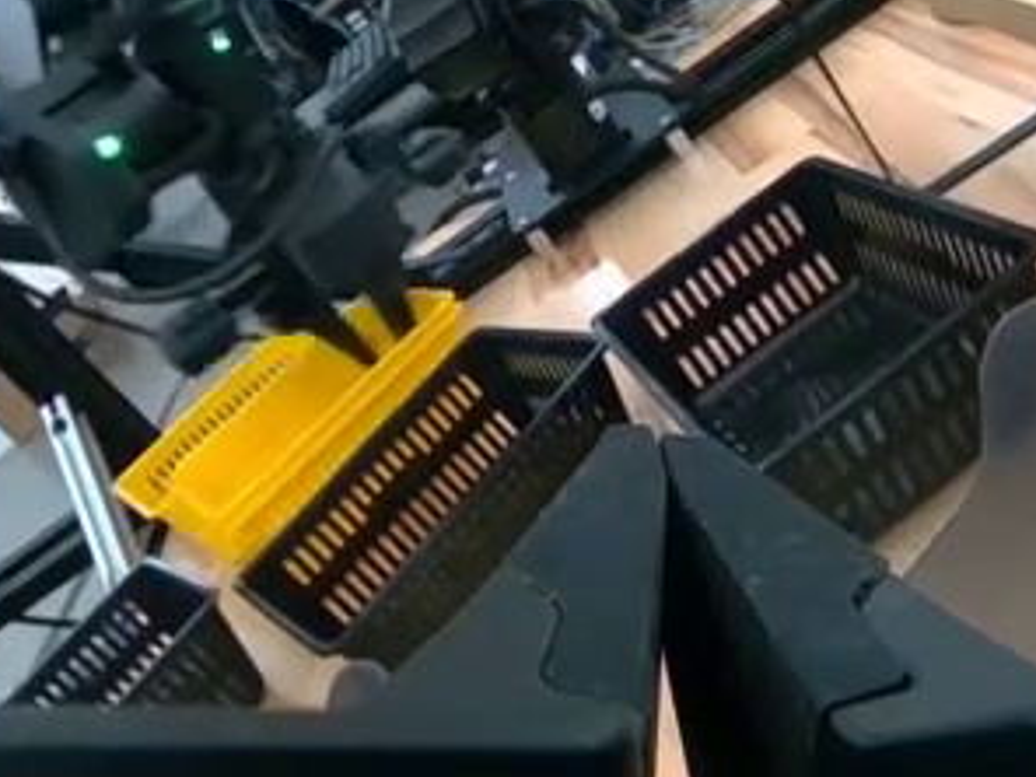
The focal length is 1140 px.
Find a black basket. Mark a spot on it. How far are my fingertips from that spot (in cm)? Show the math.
Where the fingertips would meet: at (669, 467), depth ≈ 10.9 cm
Black basket: at (351, 561), depth ≈ 48.0 cm
Forward = object depth − fingertip depth = 48.0 − 10.9 = 37.1 cm
Right of the fingertips ≈ -9.8 cm
Down from the fingertips ≈ 10.3 cm
Straight-line distance = √(forward² + right² + down²) = √(37.1² + (-9.8)² + 10.3²) = 39.7 cm
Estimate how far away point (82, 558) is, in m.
0.791
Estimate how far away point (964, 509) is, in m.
0.254
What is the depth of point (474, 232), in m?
0.783
